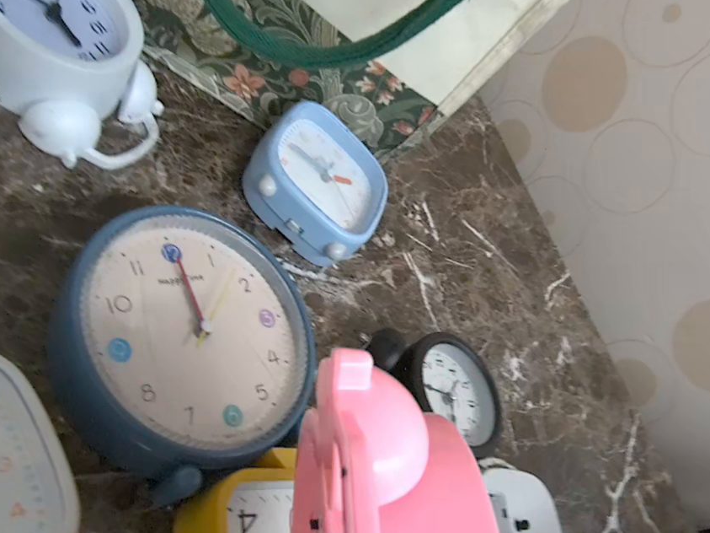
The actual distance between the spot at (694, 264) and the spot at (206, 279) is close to 58.8 cm.
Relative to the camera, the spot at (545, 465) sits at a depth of 46.2 cm.
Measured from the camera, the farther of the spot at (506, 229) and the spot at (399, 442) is the spot at (506, 229).
